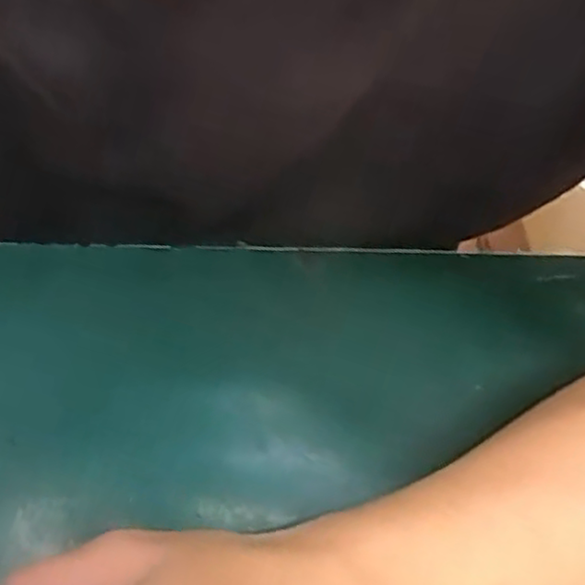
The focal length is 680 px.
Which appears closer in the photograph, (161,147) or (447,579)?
(447,579)

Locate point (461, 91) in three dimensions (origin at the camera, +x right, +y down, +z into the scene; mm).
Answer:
(56, -68, 246)

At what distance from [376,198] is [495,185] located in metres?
0.048

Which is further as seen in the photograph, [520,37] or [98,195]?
[98,195]

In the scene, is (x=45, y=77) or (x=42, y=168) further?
(x=42, y=168)

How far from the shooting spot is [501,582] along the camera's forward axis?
0.222m

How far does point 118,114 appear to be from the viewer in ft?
0.928

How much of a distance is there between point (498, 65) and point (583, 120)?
0.036 metres

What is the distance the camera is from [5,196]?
1.053 ft

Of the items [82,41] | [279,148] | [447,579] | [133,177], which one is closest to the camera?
[447,579]

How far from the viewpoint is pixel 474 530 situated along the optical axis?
0.222 meters

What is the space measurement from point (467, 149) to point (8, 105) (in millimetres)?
187

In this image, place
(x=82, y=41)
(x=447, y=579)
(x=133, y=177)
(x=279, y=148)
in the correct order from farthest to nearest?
(x=133, y=177), (x=279, y=148), (x=82, y=41), (x=447, y=579)

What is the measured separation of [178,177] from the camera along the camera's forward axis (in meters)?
0.309

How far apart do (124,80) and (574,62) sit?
0.522 ft

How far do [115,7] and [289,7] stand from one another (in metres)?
0.065

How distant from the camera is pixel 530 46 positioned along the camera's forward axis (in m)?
0.229

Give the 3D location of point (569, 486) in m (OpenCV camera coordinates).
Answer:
(0.088, 0.063, 0.231)

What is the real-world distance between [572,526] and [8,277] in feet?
0.786

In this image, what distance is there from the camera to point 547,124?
25.4cm

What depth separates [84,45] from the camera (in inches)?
10.15

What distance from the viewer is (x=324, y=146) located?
279 millimetres

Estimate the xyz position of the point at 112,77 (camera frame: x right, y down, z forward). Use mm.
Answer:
(-73, -86, 269)
